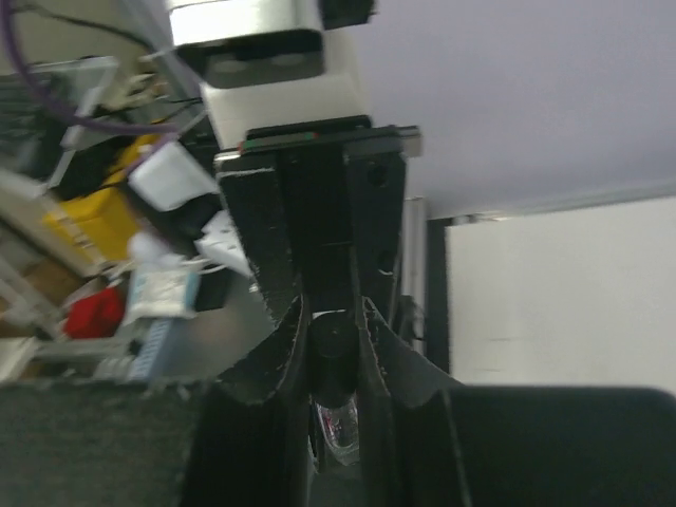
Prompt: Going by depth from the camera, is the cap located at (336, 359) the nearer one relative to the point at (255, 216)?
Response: yes

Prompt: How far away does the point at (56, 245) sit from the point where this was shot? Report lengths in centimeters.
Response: Approximately 235.8 centimeters.

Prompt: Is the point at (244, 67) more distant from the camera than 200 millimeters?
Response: no

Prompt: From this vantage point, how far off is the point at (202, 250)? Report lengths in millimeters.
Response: Estimated at 492 millimeters.

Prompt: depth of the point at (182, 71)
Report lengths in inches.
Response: Estimated at 22.5 inches.

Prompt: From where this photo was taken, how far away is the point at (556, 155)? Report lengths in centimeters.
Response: That's 60.9 centimeters.

